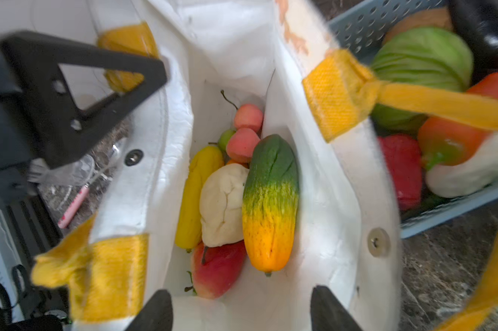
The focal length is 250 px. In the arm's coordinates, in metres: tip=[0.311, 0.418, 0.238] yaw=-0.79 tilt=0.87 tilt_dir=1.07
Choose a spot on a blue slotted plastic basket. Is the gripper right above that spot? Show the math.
Blue slotted plastic basket: at (360, 27)
Going straight down, the gripper lands at: (289, 277)
Gap right in the picture ≈ 0.097 m
Gap up in the picture ≈ 0.251 m
Picture right, in the arm's axes = (cos(yaw), sin(yaw)) = (cos(-0.79), sin(-0.79)) = (0.704, -0.710)
Picture up, in the arm's axes = (-sin(yaw), cos(yaw)) = (0.710, 0.704)
Move = gap right × picture right + gap up × picture up = 0.097 × (0.704, -0.710) + 0.251 × (0.710, 0.704) = (0.246, 0.108) m
New position = tip + move = (0.311, 0.418) + (0.246, 0.108) = (0.557, 0.526) m
Length of the move = √(0.246² + 0.108²) = 0.269 m
Lined up (within 0.02 m)? 0.269 ≥ 0.02, so no
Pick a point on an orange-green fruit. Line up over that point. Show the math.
Orange-green fruit: at (270, 198)
Going straight down, the gripper lands at: (289, 277)
Gap right in the picture ≈ -0.009 m
Gap up in the picture ≈ 0.059 m
Picture right, in the arm's axes = (cos(yaw), sin(yaw)) = (cos(-0.79), sin(-0.79)) = (0.704, -0.710)
Picture up, in the arm's axes = (-sin(yaw), cos(yaw)) = (0.710, 0.704)
Move = gap right × picture right + gap up × picture up = -0.009 × (0.704, -0.710) + 0.059 × (0.710, 0.704) = (0.036, 0.048) m
New position = tip + move = (0.311, 0.418) + (0.036, 0.048) = (0.347, 0.466) m
Length of the move = √(0.036² + 0.048²) = 0.060 m
Already lined up (within 0.02 m)? 0.060 ≥ 0.02, so no
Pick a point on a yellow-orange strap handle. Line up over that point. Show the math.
Yellow-orange strap handle: at (343, 88)
Going straight down, the gripper lands at: (289, 277)
Gap right in the picture ≈ 0.051 m
Gap up in the picture ≈ 0.093 m
Picture right, in the arm's axes = (cos(yaw), sin(yaw)) = (cos(-0.79), sin(-0.79)) = (0.704, -0.710)
Picture up, in the arm's axes = (-sin(yaw), cos(yaw)) = (0.710, 0.704)
Move = gap right × picture right + gap up × picture up = 0.051 × (0.704, -0.710) + 0.093 × (0.710, 0.704) = (0.102, 0.029) m
New position = tip + move = (0.311, 0.418) + (0.102, 0.029) = (0.413, 0.447) m
Length of the move = √(0.102² + 0.029²) = 0.106 m
Already lined up (within 0.02 m)? 0.106 ≥ 0.02, so no
